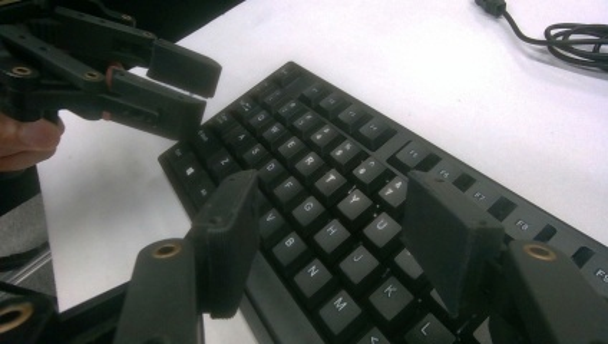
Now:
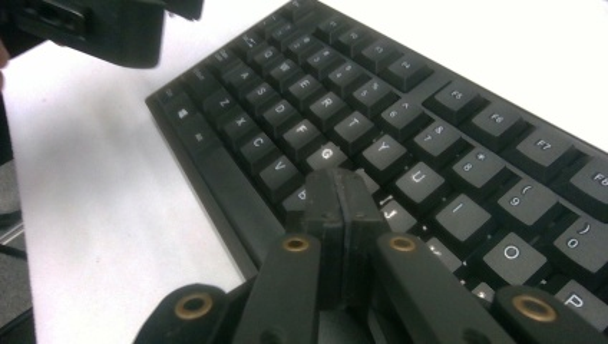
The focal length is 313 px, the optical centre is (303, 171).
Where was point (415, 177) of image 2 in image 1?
[379, 225]
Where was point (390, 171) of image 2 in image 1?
[360, 220]
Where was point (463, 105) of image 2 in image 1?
[418, 162]
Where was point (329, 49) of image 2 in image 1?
[311, 113]
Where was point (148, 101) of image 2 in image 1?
[160, 159]
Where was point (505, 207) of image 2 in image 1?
hidden
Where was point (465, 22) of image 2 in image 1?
[428, 82]
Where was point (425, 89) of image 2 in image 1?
[388, 148]
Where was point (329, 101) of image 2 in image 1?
[311, 159]
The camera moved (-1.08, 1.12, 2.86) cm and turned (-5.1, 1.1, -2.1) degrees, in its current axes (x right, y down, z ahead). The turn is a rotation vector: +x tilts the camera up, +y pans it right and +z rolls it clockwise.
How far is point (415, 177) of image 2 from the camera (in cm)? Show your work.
Same point in image 1: (379, 225)
Lens distortion: small
Corrected for the turn = (379, 225) rotated by (5.1, -1.1, 2.1) degrees = (370, 199)
Parallax in x = 370 − 415 = -45 px
Pixels from centre = 370 − 303 = 67 px
Depth = (focal length × move right − pixels from centre × move ahead) / parallax = (313 × (-1.08) − 67 × 2.86) / (-45) = (-338.04 − 191.62) / (-45) = -529.66 / (-45) = 11.8 cm
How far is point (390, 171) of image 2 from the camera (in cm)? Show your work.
Same point in image 1: (360, 220)
Lens distortion: small
Corrected for the turn = (360, 220) rotated by (5.1, -1.1, 2.1) degrees = (352, 194)
Parallax in x = 352 − 390 = -38 px
Pixels from centre = 352 − 303 = 49 px
Depth = (focal length × move right − pixels from centre × move ahead) / parallax = (313 × (-1.08) − 49 × 2.86) / (-38) = (-338.04 − 140.14) / (-38) = -478.18 / (-38) = 12.6 cm
